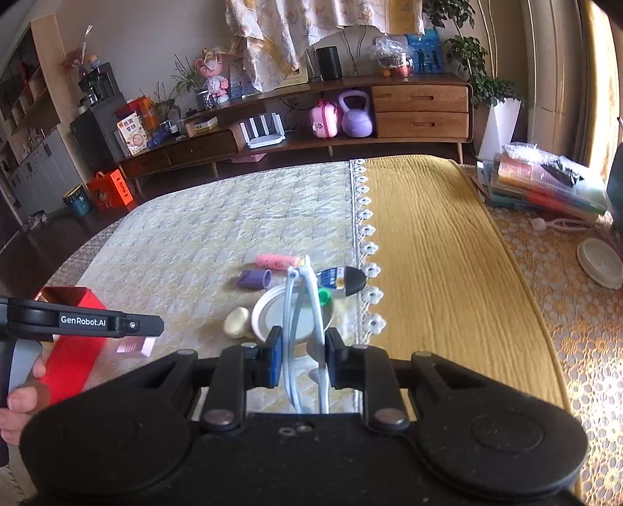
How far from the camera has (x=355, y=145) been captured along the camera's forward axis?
1613mm

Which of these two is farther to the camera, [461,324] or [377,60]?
[377,60]

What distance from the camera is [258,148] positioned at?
1.67 metres

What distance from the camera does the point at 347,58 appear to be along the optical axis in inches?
54.92

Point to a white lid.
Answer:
(600, 263)

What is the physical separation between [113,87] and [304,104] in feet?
5.59

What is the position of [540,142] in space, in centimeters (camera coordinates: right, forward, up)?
(125.3, 106.4, 66.0)

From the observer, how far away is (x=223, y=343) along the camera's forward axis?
0.896 feet

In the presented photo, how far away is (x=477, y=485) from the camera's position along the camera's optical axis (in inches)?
1.26

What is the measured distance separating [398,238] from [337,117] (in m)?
1.35

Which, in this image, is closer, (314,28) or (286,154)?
(314,28)

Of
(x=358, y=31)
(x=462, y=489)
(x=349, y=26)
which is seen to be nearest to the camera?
(x=462, y=489)

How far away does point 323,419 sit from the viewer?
57 mm

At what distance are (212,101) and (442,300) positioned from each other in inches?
74.71

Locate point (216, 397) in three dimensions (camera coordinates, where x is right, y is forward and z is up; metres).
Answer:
(-0.022, 0.062, -0.032)

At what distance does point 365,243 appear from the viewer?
33.5 centimetres

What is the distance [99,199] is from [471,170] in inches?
106.43

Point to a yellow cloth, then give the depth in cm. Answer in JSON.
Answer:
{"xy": [436, 249], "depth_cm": 30.4}

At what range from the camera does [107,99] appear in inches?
65.72
